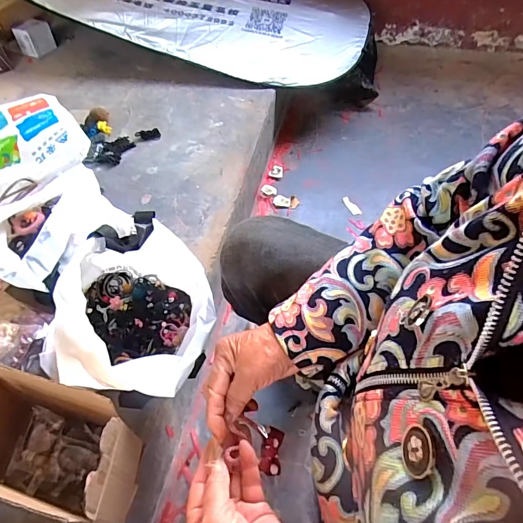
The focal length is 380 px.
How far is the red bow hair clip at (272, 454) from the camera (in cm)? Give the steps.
Edges: (273, 427), (269, 476)
Physical size ≈ 4.7 cm
Size in the image = √((273 − 269)² + (476 − 427)²) = 49 px
Distance = focal length × physical size / size in the image = 380 × 4.7 / 49 = 36.4 cm
